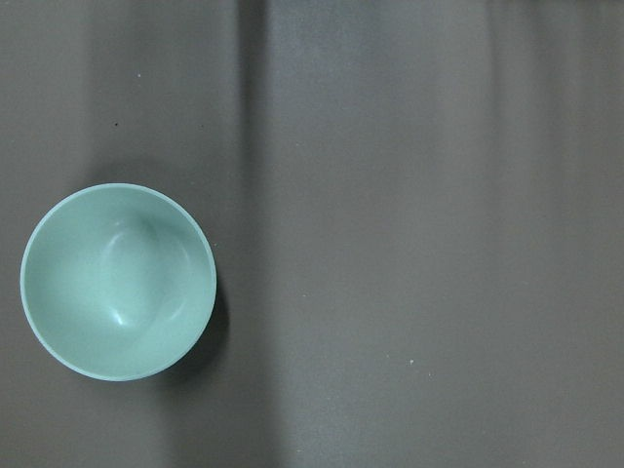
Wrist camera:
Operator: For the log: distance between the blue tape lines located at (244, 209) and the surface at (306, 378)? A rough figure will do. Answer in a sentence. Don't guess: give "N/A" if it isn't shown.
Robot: N/A
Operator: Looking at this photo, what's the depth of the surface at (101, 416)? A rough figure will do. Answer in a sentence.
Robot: The camera is 365 mm from the surface at (101, 416).
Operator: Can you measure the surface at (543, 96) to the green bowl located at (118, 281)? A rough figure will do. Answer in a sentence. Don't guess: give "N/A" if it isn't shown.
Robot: It's about 372 mm.
